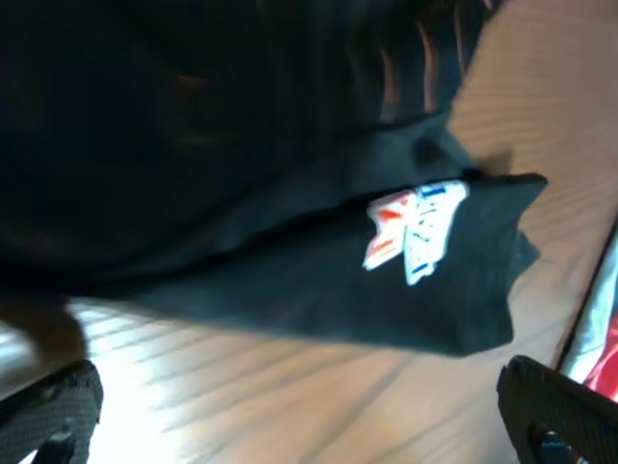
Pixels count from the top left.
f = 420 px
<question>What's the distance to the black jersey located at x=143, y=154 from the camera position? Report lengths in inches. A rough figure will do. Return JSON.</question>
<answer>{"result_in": 4}</answer>
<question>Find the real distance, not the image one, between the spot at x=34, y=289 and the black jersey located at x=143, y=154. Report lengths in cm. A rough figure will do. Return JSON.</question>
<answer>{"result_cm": 4}</answer>
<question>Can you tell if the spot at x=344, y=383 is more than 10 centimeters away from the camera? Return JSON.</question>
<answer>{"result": true}</answer>
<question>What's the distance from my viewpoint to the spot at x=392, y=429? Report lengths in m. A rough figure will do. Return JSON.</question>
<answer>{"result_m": 0.20}</answer>
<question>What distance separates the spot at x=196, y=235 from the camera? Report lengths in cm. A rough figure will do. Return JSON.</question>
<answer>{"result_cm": 11}</answer>
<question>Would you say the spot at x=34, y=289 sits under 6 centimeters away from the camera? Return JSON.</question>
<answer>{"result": false}</answer>
